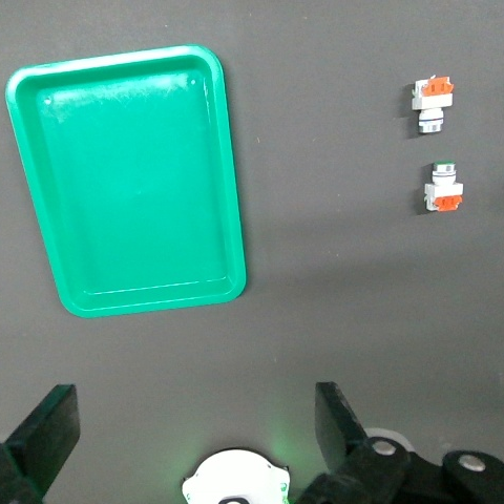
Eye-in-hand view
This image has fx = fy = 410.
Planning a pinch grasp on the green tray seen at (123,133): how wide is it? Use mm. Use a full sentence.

To fit around the green tray seen at (123,133), the fingers should spread 263 mm.

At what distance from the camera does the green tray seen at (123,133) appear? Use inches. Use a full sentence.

In camera coordinates, the green tray seen at (123,133) has a depth of 20.7 in.

